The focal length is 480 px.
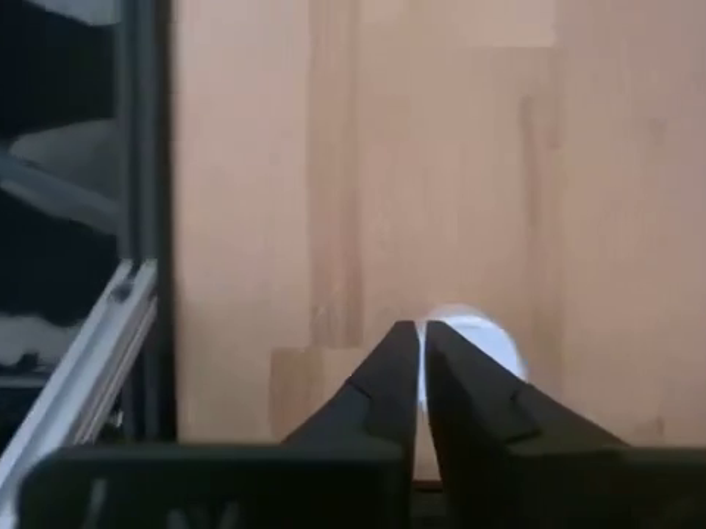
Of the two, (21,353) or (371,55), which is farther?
(21,353)

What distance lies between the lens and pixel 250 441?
0.241 m

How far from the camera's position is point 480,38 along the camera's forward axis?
22.6 centimetres

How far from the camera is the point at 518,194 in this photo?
0.734 ft

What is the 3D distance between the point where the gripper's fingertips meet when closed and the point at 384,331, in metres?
0.125

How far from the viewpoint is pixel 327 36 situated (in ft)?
0.780

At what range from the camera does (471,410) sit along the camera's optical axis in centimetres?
6.7

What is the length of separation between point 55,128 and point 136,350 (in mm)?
131

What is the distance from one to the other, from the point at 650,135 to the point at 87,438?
0.276 meters

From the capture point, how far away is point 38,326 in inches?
10.36

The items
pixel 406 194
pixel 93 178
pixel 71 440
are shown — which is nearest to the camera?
pixel 71 440

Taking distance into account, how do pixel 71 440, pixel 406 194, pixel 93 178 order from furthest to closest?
pixel 93 178 → pixel 406 194 → pixel 71 440

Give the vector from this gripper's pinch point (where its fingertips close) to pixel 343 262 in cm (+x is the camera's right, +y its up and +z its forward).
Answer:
(-2.0, 2.0, 12.8)

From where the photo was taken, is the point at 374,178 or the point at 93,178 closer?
the point at 374,178

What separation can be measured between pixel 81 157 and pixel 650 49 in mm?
289

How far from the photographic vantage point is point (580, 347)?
0.219m

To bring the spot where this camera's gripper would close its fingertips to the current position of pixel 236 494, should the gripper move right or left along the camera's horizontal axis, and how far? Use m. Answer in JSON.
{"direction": "left", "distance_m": 0.024}

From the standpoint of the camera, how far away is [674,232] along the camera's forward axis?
8.39 inches

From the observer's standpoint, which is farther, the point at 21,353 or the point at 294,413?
the point at 21,353

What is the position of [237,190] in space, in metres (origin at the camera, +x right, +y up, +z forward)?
(-0.058, 0.038, 0.245)

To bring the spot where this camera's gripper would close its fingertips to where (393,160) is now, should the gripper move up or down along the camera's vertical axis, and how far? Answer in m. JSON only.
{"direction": "up", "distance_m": 0.069}

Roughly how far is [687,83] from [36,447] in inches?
12.42

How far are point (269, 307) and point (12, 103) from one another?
0.597ft

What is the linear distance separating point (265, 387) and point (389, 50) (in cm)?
17.8

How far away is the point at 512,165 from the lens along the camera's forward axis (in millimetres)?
224

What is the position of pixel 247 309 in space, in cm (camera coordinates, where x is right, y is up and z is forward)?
(-5.3, -2.3, 24.4)

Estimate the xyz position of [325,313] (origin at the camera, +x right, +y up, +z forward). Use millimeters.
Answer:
(-13, -24, 238)
